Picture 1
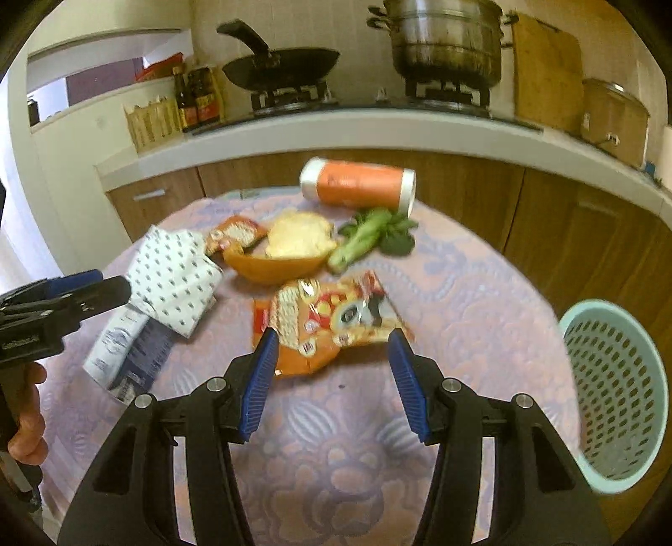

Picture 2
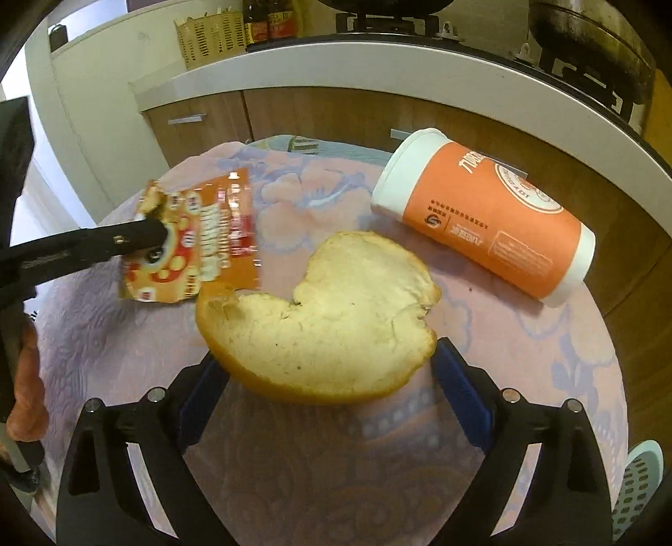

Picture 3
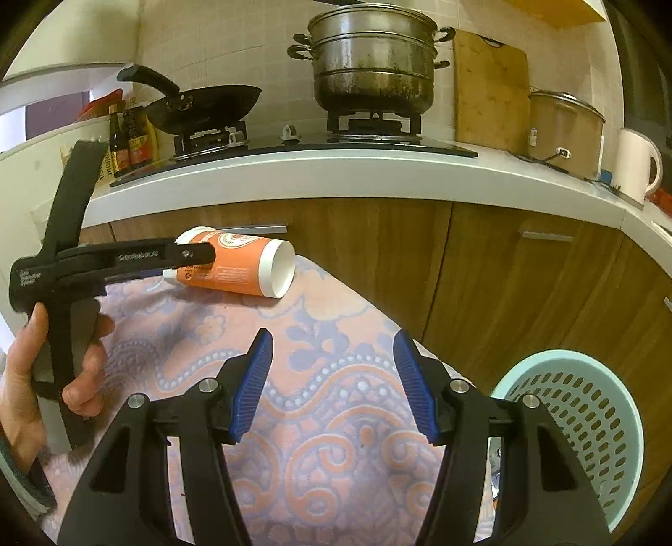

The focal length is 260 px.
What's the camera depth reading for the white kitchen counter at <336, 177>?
297mm
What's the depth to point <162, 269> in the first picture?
175mm
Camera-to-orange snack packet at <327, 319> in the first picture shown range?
185mm
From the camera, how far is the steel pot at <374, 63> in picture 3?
376mm
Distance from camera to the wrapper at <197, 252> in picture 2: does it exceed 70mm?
yep
